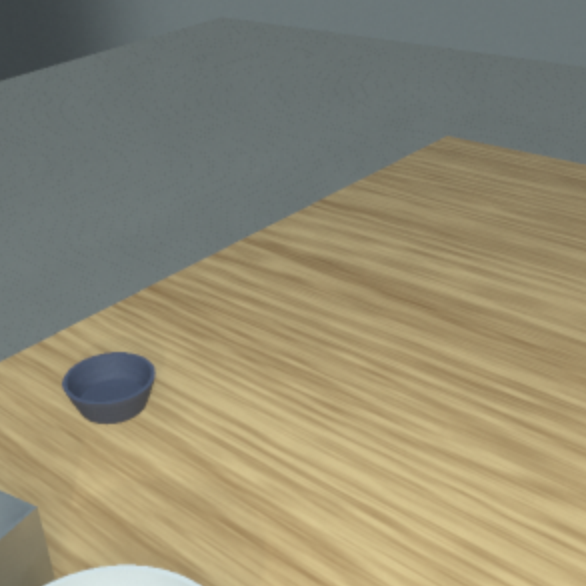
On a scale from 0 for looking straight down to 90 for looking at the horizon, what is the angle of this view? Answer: 61 deg
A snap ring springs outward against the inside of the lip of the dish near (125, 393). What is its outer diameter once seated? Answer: 6 centimetres
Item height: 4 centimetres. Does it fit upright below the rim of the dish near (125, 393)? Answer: No
